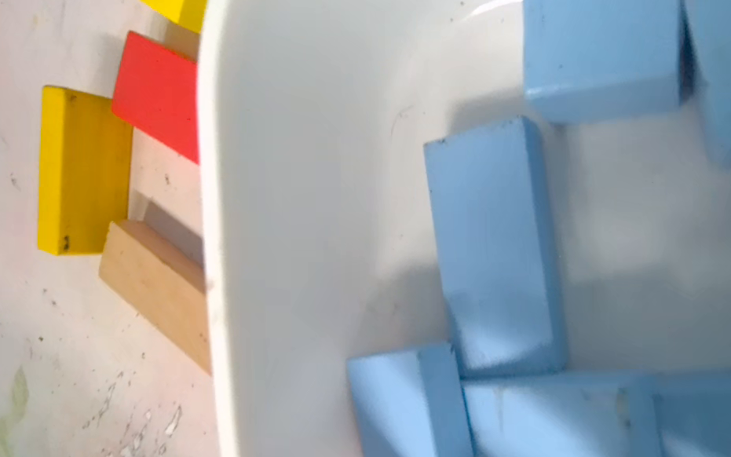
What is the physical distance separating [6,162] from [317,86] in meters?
0.224

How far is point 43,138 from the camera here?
0.699 feet

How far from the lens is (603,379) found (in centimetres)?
11.2

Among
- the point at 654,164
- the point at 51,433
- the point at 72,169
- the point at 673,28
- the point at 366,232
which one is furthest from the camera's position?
the point at 51,433

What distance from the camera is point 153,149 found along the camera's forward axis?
22.6cm

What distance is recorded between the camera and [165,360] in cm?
22.5

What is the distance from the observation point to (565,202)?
139mm

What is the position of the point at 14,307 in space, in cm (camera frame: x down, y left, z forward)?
(4.0, 18.1, 28.5)

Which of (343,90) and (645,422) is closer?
(645,422)

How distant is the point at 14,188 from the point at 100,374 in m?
0.102

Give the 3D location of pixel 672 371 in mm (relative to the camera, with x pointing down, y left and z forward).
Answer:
(33, -77, 124)

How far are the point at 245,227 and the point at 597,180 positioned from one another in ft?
0.289

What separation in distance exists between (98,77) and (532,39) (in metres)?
0.198

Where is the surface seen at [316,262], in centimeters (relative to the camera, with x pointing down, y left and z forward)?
(0.9, 1.2, 13.8)

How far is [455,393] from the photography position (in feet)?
0.428

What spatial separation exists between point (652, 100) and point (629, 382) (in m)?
0.058

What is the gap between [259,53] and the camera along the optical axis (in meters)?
0.124

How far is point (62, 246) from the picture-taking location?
0.214 meters

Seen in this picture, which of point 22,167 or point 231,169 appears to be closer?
point 231,169

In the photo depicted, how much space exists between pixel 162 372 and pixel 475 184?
160mm

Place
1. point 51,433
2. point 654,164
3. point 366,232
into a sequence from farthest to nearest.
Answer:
point 51,433
point 366,232
point 654,164

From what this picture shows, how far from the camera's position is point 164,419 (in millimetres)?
226
